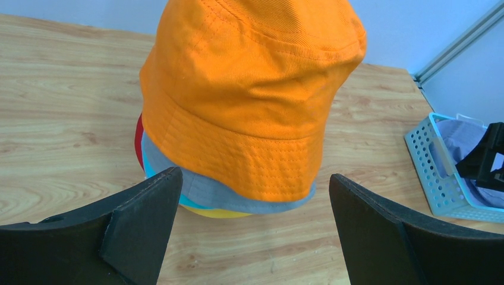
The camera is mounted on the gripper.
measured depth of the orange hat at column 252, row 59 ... 16 cm
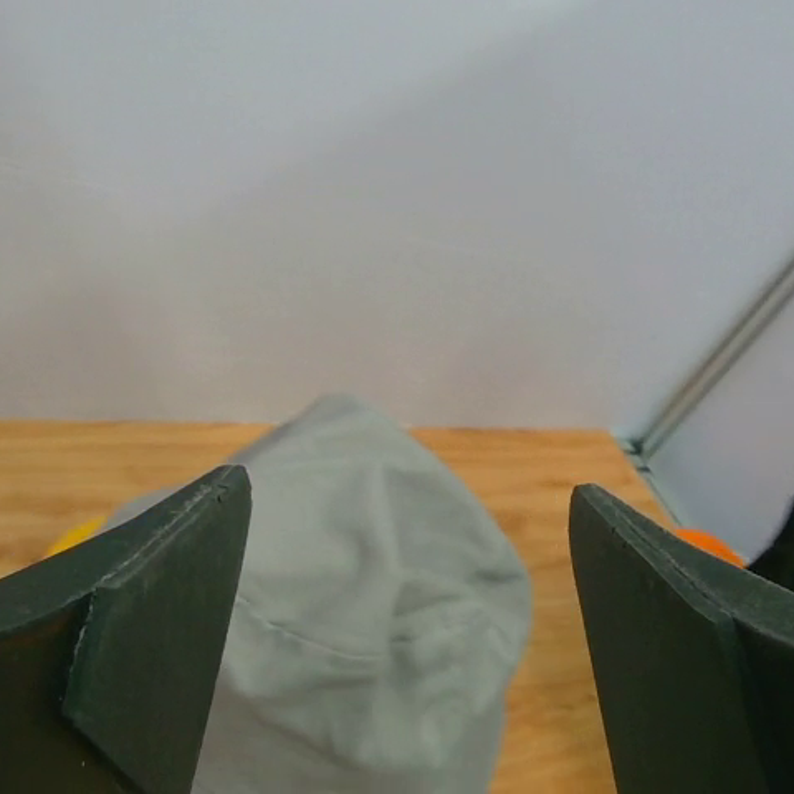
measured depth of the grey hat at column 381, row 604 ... 24 cm
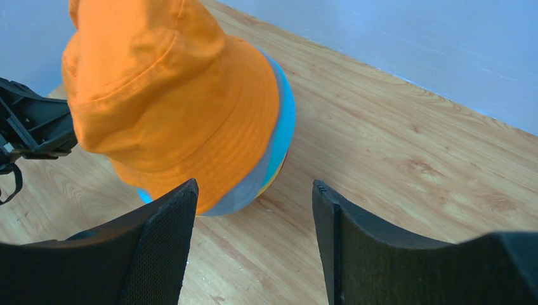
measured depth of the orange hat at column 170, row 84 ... 19 cm
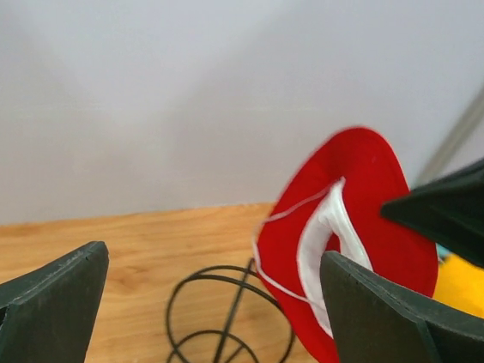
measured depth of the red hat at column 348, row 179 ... 33 cm
